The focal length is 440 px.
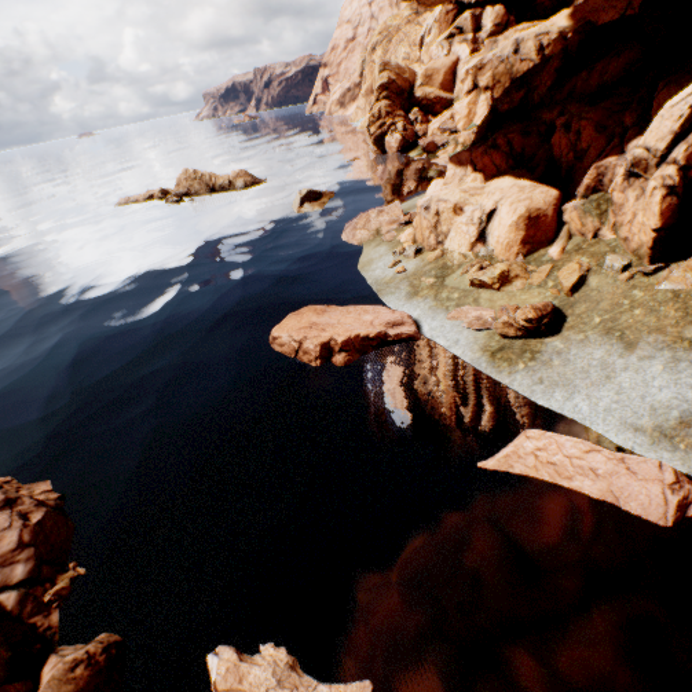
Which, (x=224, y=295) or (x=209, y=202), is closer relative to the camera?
(x=224, y=295)

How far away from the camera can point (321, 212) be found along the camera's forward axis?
31.3m

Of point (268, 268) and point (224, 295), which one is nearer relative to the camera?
point (224, 295)

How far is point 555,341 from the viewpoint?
12893mm

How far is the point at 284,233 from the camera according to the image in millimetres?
28429

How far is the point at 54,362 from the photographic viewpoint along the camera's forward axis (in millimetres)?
17562

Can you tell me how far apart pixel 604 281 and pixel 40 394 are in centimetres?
1929

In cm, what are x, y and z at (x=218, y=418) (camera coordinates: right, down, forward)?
(-391, 220, 1307)

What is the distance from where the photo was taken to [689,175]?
11.2m

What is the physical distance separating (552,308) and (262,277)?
1397 cm

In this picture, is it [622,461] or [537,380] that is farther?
[537,380]

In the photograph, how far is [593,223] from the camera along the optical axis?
1430 centimetres

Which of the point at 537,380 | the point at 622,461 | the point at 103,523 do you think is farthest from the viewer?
the point at 537,380

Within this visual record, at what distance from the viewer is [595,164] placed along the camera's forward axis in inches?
548

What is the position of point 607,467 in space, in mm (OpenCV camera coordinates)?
(5300, 2470, 9441)

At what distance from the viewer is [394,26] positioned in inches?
2995

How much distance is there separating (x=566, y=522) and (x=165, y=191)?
1868 inches

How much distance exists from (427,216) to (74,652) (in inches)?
716

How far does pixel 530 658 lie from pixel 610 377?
699 cm

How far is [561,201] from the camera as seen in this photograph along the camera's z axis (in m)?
15.9

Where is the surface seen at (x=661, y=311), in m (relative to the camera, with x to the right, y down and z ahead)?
(7.93, -0.88, 11.82)

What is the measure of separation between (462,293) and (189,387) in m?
10.2

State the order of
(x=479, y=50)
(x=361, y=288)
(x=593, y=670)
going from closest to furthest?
(x=593, y=670) → (x=361, y=288) → (x=479, y=50)
